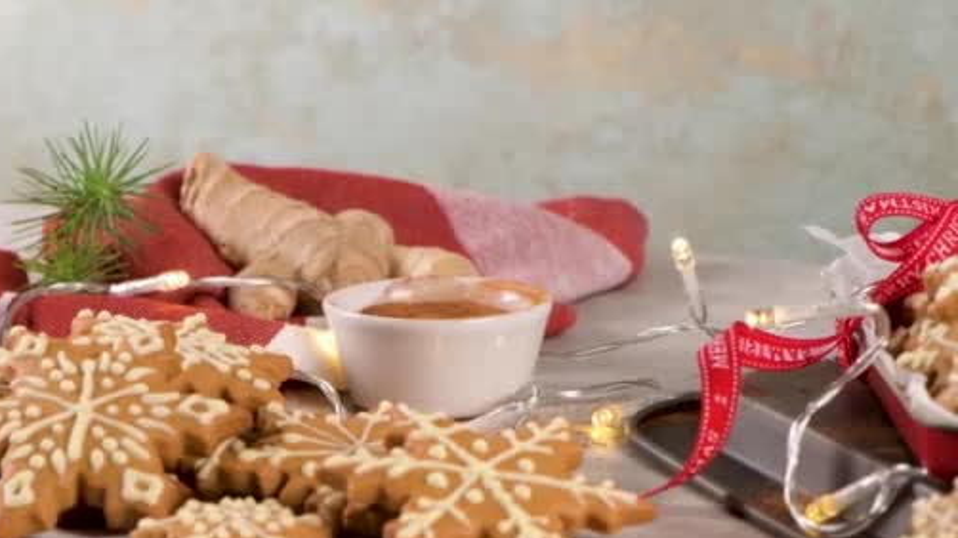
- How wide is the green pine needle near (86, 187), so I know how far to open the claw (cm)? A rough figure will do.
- Approximately 5 cm.
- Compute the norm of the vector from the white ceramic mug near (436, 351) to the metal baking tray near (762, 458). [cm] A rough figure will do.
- Approximately 12 cm.
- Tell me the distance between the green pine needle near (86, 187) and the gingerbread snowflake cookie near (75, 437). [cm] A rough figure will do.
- Approximately 24 cm.
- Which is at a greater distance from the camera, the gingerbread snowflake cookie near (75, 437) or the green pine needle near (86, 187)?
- The green pine needle.
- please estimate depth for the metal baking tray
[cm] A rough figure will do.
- Approximately 81 cm.
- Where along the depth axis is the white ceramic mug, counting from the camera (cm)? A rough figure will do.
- Approximately 88 cm.
